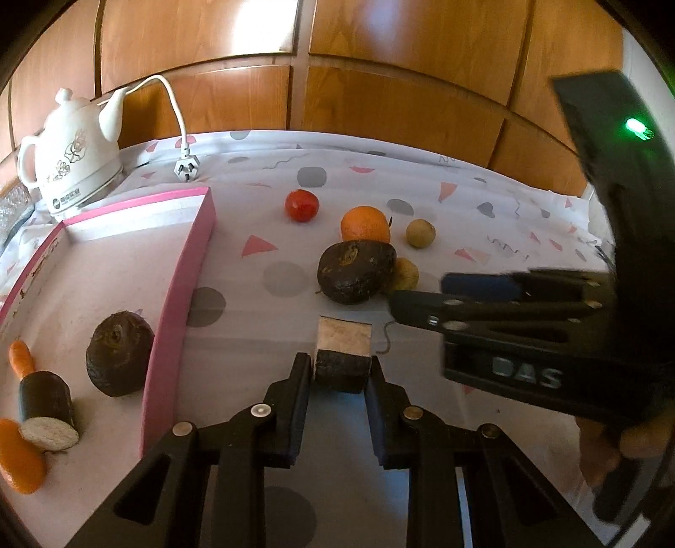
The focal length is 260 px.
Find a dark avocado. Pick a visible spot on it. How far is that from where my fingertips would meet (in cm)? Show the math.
Where the fingertips would meet: pixel (334, 360), depth ≈ 13.1 cm
Dark avocado: pixel (352, 271), depth ≈ 14.3 cm
Forward = object depth - fingertip depth = 14.3 - 13.1 = 1.2 cm
Right of the fingertips ≈ 1.0 cm
Down from the fingertips ≈ -4.7 cm
Straight-line distance = sqrt(forward^2 + right^2 + down^2) = sqrt(1.2^2 + 1.0^2 + (-4.7)^2) = 5.0 cm
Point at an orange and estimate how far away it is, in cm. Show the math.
Location: (364, 221)
Opposite edges: (341, 222), (388, 224)
Apparent span = sqrt((388 - 341)^2 + (224 - 222)^2) = 47 px
True span ≈ 3.4 cm
Distance = focal length * true span / apparent span = 260 * 3.4 / 47 = 18.8 cm
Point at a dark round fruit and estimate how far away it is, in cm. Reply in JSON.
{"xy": [118, 350], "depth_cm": 8.3}
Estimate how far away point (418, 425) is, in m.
0.07
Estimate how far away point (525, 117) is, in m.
0.32
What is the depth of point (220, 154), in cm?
32.2
